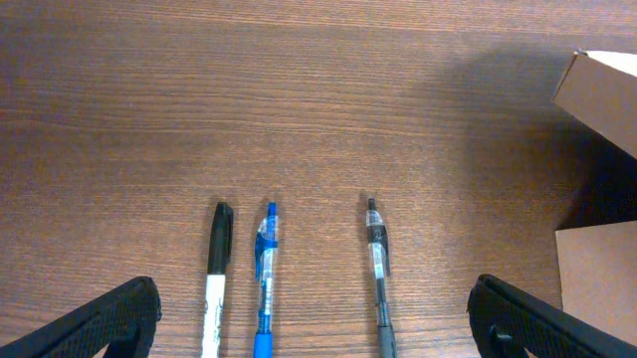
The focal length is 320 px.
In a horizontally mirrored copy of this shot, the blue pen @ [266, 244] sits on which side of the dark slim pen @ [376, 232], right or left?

right

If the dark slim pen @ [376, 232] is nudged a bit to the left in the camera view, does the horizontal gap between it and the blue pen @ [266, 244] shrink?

yes

